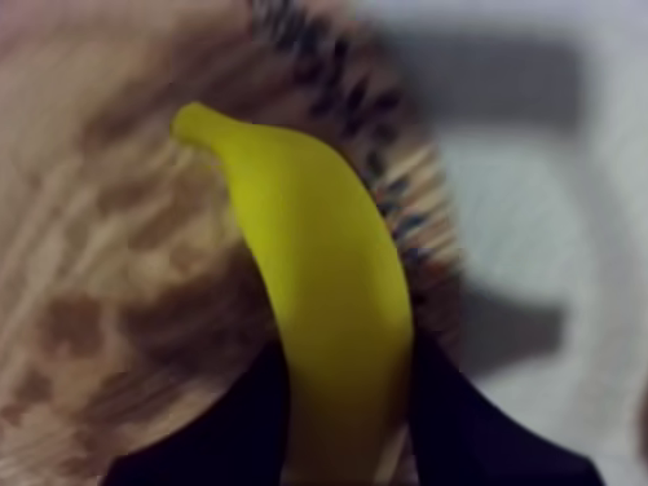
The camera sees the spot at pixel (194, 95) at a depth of 6.5 inches.
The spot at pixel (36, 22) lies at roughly 6.6 inches from the camera.
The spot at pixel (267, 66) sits 6.2 inches from the camera.
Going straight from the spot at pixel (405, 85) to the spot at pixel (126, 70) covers 4.0 inches.
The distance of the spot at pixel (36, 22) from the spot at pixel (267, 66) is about 4.1 inches.
